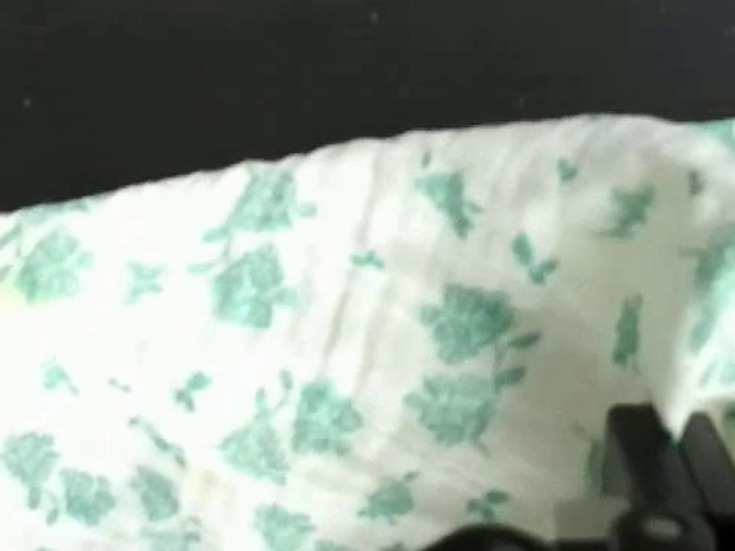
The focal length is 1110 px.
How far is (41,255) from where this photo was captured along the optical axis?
19.5 centimetres

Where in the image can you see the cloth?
(337, 415)

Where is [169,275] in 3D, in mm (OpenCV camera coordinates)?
(-33, 0, 194)

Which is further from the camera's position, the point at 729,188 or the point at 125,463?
the point at 125,463

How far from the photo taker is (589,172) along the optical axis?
0.575ft

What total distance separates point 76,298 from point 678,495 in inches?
4.32

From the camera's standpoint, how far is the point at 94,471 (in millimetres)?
201

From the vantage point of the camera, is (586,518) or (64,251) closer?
(586,518)

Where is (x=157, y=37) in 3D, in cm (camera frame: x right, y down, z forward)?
(-3.7, -4.2, 20.4)

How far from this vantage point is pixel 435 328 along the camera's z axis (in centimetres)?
18.6

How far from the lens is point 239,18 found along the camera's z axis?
0.201m

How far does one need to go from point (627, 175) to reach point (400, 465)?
2.43 inches

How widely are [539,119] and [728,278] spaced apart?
0.181 feet

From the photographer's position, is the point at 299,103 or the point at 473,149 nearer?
the point at 473,149

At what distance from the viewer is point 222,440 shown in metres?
0.197

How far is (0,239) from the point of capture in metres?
0.197

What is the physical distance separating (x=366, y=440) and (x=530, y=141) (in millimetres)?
58

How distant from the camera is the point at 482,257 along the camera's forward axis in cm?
18.3
